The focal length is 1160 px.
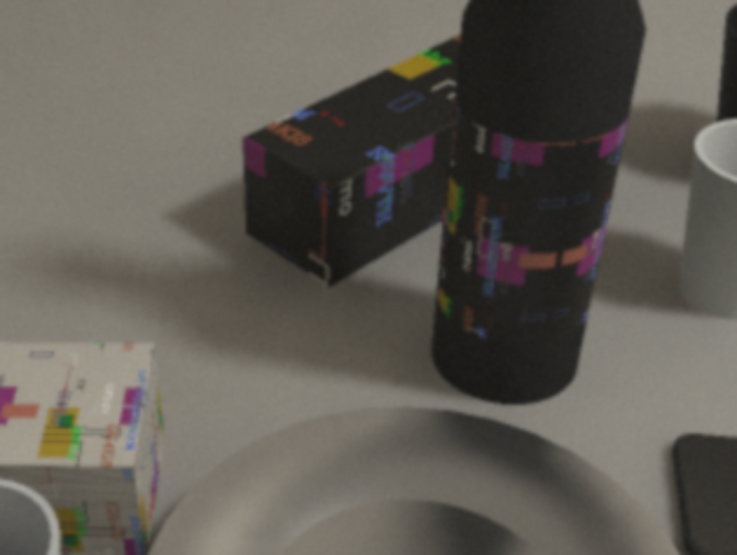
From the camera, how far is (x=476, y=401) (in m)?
0.585

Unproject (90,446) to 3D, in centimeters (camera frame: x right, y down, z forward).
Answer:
(-11.4, 6.9, 46.8)

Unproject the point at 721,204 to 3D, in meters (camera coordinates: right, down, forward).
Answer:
(0.176, -0.036, 0.600)

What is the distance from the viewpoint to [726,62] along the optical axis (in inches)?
28.07

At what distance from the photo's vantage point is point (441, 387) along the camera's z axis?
0.593 metres

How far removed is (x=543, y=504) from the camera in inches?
20.45

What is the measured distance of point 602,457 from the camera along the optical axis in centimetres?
55.8

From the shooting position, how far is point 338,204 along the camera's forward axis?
62.4 cm

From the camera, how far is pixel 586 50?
47.1 cm

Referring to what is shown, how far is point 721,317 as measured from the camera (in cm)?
64.4

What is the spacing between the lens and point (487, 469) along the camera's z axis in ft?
1.753
